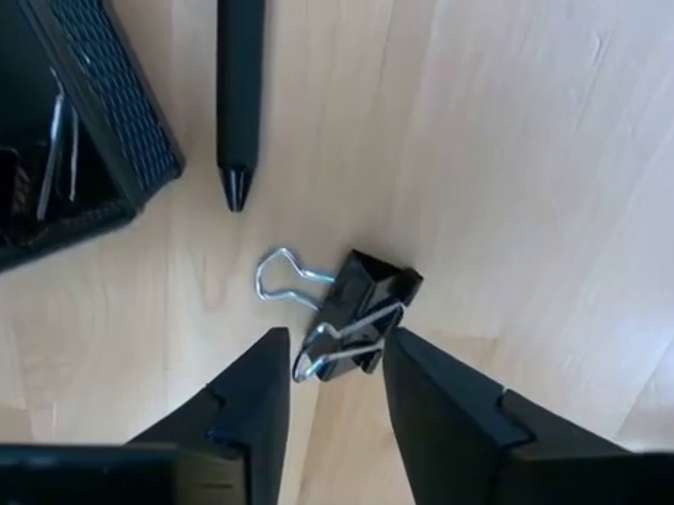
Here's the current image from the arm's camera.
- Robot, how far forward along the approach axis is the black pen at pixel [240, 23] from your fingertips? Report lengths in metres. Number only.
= 0.010
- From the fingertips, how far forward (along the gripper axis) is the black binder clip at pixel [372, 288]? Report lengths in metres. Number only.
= 0.010
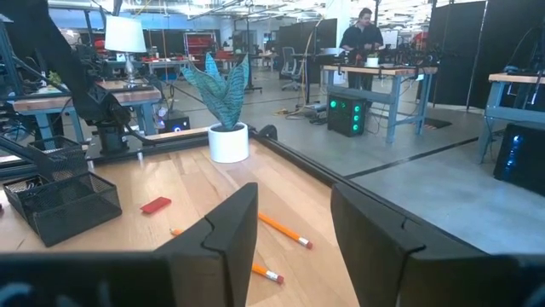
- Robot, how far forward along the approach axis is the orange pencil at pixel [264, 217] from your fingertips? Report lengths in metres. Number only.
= 0.280
